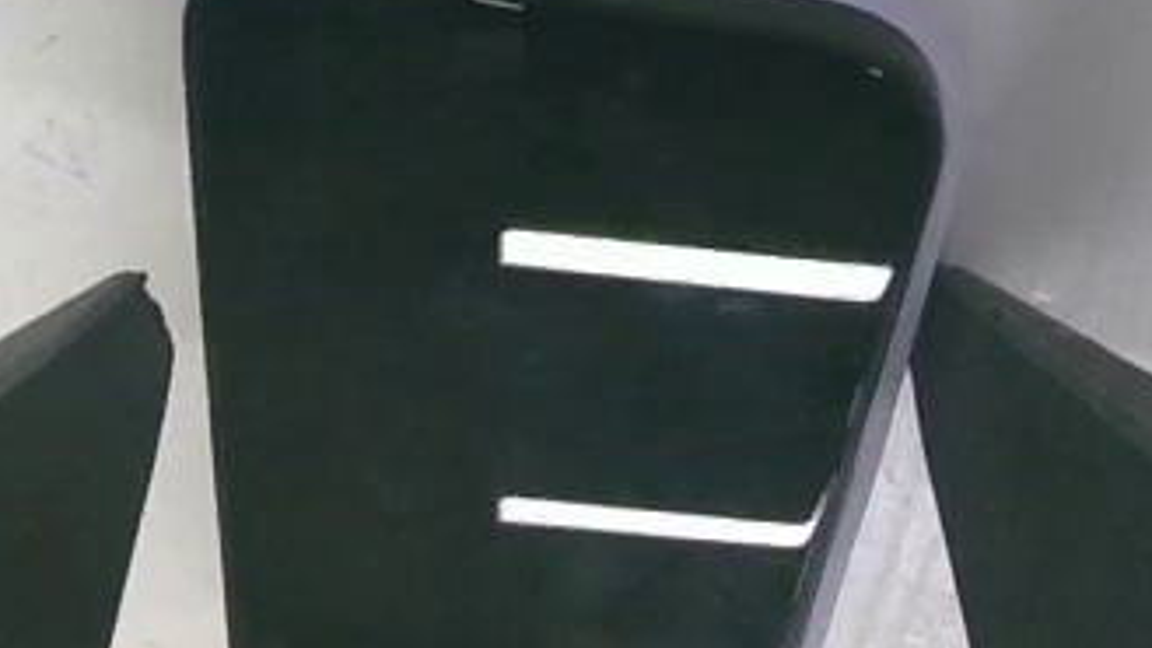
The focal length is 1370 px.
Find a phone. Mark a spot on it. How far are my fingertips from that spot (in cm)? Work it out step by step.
Where the fingertips would meet: at (537, 299), depth ~ 14.9 cm
Phone: at (572, 204), depth ~ 13.6 cm
Ahead = object depth - fingertip depth = 13.6 - 14.9 = -1.3 cm
Right of the fingertips ~ 0.4 cm
Down from the fingertips ~ -1.1 cm
Distance = sqrt(ahead**2 + right**2 + down**2) = sqrt((-1.3)**2 + 0.4**2 + (-1.1)**2) = 1.7 cm
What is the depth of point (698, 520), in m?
0.155
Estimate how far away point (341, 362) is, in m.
0.154
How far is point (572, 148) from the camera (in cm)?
13.2
